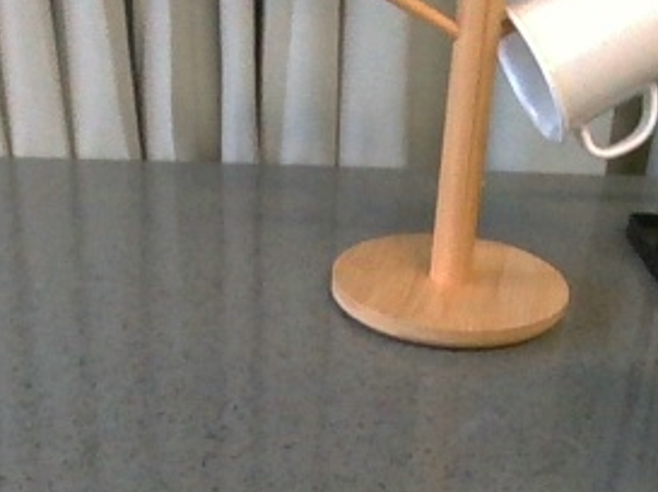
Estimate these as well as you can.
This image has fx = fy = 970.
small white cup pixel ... <594, 47>
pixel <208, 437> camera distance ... 39.4 cm
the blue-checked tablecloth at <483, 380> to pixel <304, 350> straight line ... not in frame
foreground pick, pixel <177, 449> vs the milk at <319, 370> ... no milk in this image
